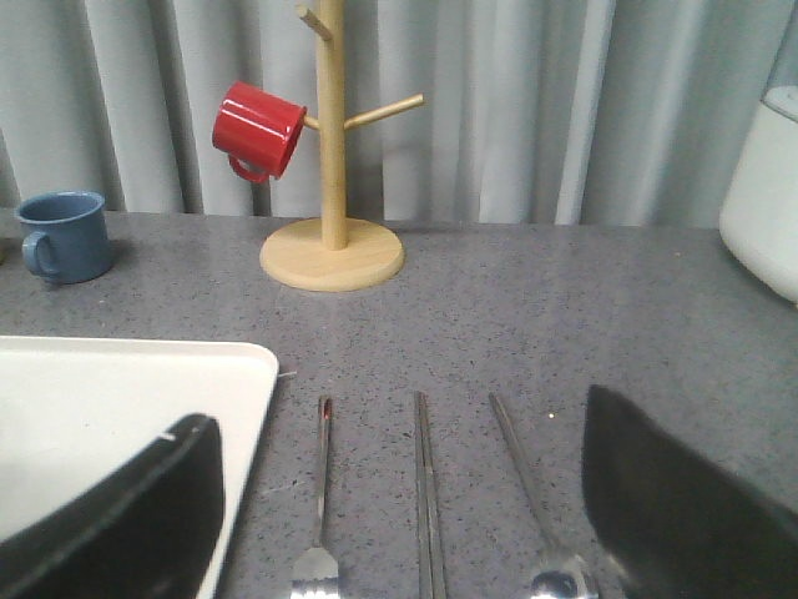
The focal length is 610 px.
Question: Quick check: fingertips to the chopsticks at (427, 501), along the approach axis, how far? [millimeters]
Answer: That'd be 206 mm.

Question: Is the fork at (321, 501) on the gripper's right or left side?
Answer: Pretty sure it's left.

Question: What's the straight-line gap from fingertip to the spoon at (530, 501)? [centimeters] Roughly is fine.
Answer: I estimate 29 cm.

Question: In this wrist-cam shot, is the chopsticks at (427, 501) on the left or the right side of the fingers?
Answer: From what I can see, right.

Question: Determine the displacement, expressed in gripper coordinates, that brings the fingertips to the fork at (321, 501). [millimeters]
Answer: In the end effector's own frame, reaching the fork at (321, 501) takes a move of 49 mm to the left, 180 mm down and 203 mm forward.

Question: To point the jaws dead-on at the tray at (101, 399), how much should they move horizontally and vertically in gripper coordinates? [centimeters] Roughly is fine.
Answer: In the tool frame, pointing the fingers straight at the tray at (101, 399) calls for a shift of 21 cm to the left and 16 cm down.

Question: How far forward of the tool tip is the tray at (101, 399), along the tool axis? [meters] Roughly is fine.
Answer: 0.28 m along the approach axis.

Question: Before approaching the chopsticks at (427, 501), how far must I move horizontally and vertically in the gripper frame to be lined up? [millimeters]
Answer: It's 15 mm to the right and 182 mm down.

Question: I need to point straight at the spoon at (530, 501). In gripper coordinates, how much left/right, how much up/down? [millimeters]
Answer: In the end effector's frame, pointing the fingers straight at the spoon at (530, 501) calls for a shift of 78 mm to the right and 183 mm down.

